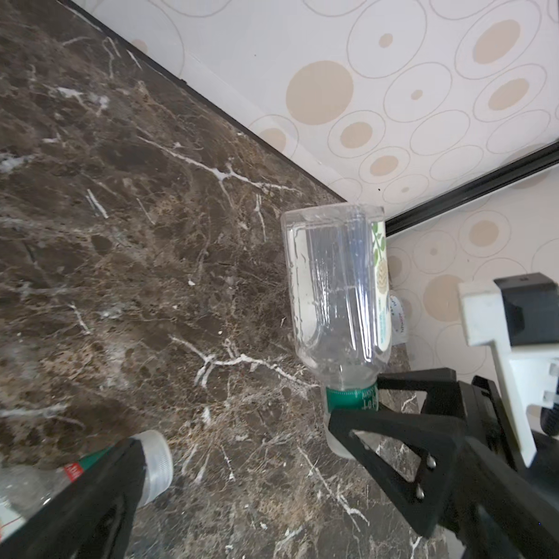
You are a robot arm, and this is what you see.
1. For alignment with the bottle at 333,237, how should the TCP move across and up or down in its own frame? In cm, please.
Right: 2.3 cm and up: 2.8 cm.
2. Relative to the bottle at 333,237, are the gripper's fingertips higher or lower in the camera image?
Lower.
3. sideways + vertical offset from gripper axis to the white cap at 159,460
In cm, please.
Left: 8.9 cm and down: 10.5 cm.
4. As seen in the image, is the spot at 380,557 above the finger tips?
No.
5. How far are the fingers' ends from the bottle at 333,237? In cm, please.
11.2 cm.
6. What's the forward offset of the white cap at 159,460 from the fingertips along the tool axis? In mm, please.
74 mm.
